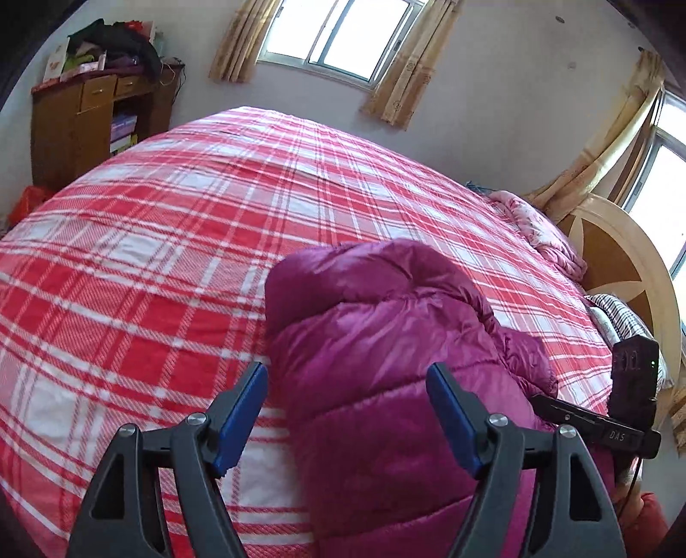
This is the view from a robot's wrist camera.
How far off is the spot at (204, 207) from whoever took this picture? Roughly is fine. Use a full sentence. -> The scene depth at the spot at (204, 207) is 12 inches.
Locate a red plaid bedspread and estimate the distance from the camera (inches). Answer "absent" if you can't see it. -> (150, 266), 8 inches
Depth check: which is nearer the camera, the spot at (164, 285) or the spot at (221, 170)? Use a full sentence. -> Of the spot at (221, 170) and the spot at (164, 285), the one nearer the lens is the spot at (164, 285).
